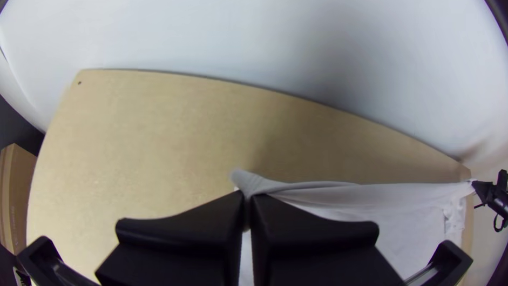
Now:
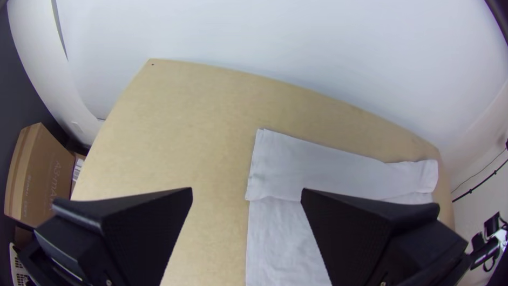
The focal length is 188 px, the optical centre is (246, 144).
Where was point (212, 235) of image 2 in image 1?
out of view
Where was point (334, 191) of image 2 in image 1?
out of view
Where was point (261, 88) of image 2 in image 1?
[272, 121]
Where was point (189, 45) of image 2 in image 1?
[124, 37]
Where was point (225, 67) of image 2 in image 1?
[200, 68]
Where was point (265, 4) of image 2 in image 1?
out of view
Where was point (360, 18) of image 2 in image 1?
out of view
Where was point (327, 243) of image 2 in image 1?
on the gripper
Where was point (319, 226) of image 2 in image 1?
on the gripper
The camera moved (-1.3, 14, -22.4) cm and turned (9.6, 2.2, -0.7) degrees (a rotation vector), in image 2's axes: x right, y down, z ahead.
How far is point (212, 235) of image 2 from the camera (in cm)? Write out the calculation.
In image 1: out of view, so can't triangulate
Depth by eye ≈ 24.3 cm
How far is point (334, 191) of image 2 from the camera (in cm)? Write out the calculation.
In image 1: out of view, so can't triangulate
Depth by eye ≈ 31.7 cm
